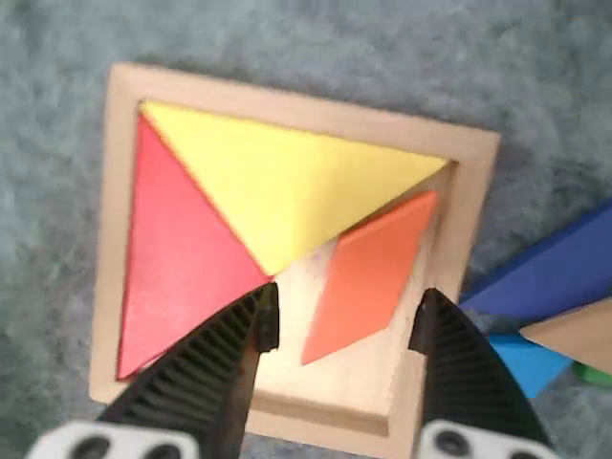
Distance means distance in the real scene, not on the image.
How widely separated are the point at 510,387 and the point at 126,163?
12.7cm

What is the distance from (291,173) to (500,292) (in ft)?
0.262

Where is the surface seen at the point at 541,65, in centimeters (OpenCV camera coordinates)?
(7.5, -5.0, 13.6)

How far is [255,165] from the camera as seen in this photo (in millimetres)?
141

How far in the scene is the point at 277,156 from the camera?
0.456ft

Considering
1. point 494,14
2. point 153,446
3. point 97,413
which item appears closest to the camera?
point 153,446

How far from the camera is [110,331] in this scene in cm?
15.9

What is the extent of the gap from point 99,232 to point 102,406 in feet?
0.240

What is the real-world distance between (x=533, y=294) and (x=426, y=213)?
45 mm

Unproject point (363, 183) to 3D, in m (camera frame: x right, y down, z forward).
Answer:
(0.020, -0.013, 0.138)

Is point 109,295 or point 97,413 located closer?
point 109,295

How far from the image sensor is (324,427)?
0.162m

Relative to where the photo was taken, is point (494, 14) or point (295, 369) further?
point (295, 369)

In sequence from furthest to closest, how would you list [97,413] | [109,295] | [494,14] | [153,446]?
[97,413], [109,295], [494,14], [153,446]

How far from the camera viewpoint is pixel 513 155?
14.2 centimetres

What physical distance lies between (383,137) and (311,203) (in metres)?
0.031

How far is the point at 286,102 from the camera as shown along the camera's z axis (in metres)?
0.135

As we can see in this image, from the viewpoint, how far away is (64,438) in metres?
0.071

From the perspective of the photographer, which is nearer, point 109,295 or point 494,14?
point 494,14

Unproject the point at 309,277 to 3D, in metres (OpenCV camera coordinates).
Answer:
(0.003, 0.019, 0.155)

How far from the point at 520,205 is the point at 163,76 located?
12.4 centimetres

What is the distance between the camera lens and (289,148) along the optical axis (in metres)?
0.138

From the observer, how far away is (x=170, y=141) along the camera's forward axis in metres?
0.142
